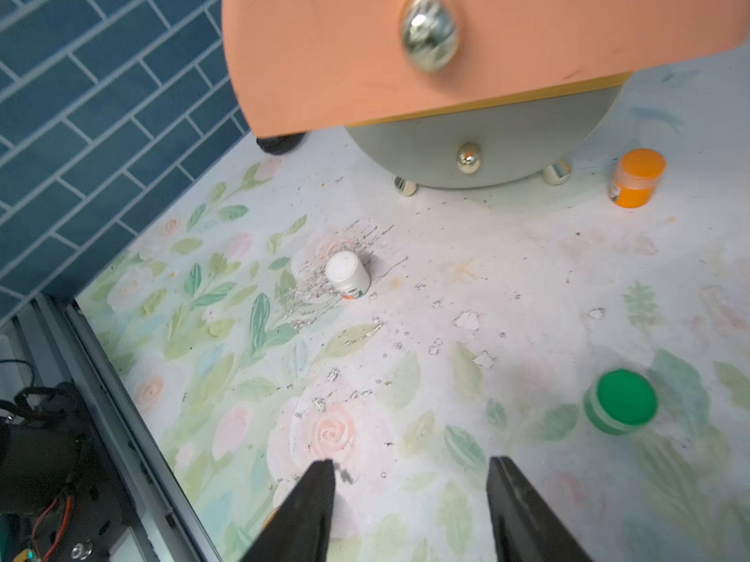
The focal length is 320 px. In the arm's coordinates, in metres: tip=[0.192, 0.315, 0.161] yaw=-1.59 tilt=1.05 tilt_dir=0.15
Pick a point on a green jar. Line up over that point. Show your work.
Green jar: pixel (621, 401)
Spot straight below the gripper: (462, 491)
Gap right in the picture ≈ 0.102 m
Gap up in the picture ≈ 0.043 m
Picture right, in the arm's axes = (cos(yaw), sin(yaw)) = (cos(-1.59), sin(-1.59)) = (-0.019, -1.000)
Picture up, in the arm's axes = (-sin(yaw), cos(yaw)) = (1.000, -0.019)
Move = gap right * picture right + gap up * picture up = 0.102 * (-0.019, -1.000) + 0.043 * (1.000, -0.019) = (0.041, -0.103) m
New position = tip + move = (0.192, 0.315) + (0.041, -0.103) = (0.233, 0.212) m
Distance to move = sqrt(0.041^2 + (-0.103)^2) = 0.111 m
Lined up before moving (within 0.02 m)? 0.111 >= 0.02, so no
